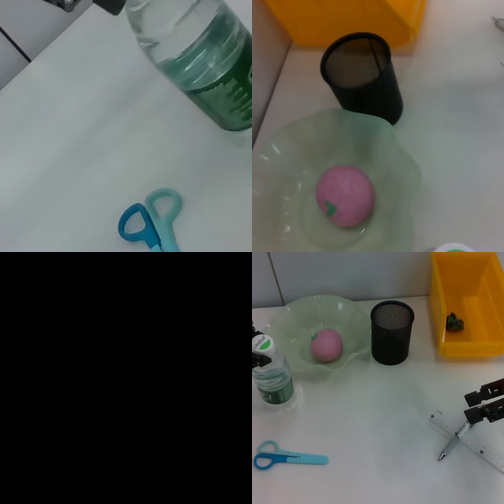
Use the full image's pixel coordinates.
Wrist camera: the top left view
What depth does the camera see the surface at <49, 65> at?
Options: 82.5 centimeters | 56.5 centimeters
82.5 centimeters
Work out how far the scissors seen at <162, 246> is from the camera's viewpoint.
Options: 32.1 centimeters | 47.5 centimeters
47.5 centimeters
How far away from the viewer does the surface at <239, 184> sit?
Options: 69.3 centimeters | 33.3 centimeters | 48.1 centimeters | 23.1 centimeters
48.1 centimeters
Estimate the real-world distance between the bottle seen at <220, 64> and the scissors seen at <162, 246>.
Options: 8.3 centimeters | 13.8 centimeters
13.8 centimeters
